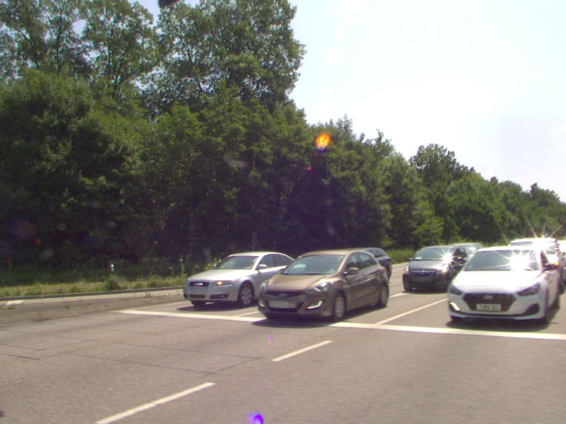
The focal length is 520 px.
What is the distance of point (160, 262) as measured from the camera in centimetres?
2806

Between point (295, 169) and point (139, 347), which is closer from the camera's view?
point (139, 347)

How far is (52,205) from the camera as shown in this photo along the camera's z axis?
92.0 ft

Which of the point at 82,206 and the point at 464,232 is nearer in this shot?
the point at 82,206

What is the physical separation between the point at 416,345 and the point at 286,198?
29863 millimetres

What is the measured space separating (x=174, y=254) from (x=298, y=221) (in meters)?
9.16

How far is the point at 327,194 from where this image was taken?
109ft

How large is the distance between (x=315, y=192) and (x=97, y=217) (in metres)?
13.1

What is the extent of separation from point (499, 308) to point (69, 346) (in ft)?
24.5

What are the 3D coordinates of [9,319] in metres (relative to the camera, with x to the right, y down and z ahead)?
(-6.23, 2.37, 11.87)

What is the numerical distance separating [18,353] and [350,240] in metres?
33.3

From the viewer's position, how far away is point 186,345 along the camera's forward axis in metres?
8.58

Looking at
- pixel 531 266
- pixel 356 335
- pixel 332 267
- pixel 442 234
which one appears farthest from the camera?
pixel 442 234

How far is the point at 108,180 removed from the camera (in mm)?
29489

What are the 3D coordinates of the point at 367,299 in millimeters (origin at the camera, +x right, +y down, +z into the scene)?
(2001, 1968, 12186)

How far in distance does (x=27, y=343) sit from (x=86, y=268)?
1902 centimetres

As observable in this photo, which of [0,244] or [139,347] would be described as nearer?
[139,347]

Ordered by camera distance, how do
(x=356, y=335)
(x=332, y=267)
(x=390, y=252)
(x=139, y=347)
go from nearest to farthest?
1. (x=139, y=347)
2. (x=356, y=335)
3. (x=332, y=267)
4. (x=390, y=252)

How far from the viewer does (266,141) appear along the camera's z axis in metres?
36.3

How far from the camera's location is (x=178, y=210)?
114 feet

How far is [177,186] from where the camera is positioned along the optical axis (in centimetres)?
3087

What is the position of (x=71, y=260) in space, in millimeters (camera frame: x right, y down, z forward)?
(-11281, 2510, 28049)

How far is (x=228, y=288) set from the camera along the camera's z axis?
13.6 m
